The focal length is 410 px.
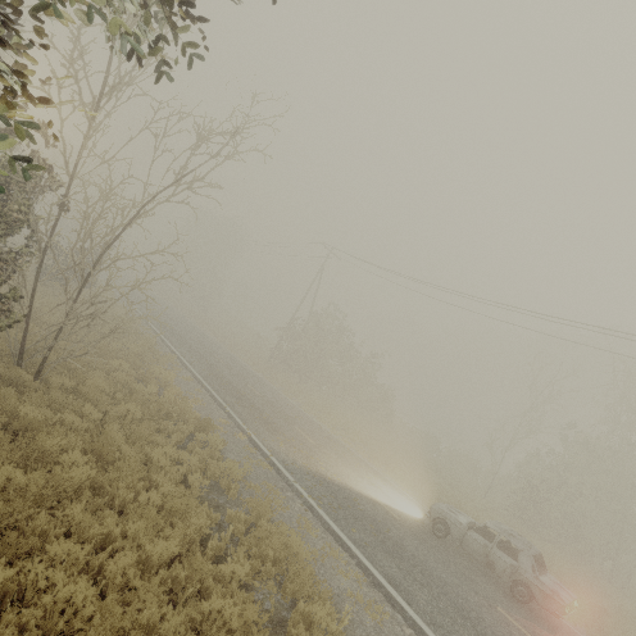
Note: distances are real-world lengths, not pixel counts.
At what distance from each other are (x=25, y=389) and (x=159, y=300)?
3493 centimetres

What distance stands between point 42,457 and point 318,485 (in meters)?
8.18

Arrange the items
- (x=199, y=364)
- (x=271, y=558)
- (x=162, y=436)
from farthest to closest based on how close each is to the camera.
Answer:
1. (x=199, y=364)
2. (x=162, y=436)
3. (x=271, y=558)

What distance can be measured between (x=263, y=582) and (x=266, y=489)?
4040mm

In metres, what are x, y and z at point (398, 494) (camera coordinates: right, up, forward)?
(3.14, -7.10, 16.59)

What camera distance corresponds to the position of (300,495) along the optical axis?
11708 mm

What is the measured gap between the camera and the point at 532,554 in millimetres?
12250

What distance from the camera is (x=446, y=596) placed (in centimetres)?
993

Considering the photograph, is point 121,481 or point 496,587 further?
point 496,587

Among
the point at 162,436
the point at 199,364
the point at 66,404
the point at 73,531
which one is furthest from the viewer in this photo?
the point at 199,364

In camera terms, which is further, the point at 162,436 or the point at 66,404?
the point at 162,436

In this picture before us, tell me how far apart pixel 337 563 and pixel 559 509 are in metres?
18.3

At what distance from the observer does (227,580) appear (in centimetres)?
672

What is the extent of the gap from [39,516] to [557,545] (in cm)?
2532

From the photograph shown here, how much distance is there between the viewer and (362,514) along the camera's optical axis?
12.3 meters

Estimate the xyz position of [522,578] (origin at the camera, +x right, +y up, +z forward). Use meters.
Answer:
(5.72, -7.39, 11.90)

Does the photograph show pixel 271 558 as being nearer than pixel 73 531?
No

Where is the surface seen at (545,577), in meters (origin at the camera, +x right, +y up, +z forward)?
(6.46, -7.46, 12.12)

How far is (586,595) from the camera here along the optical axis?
15797 millimetres

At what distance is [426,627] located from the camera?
8.34 metres
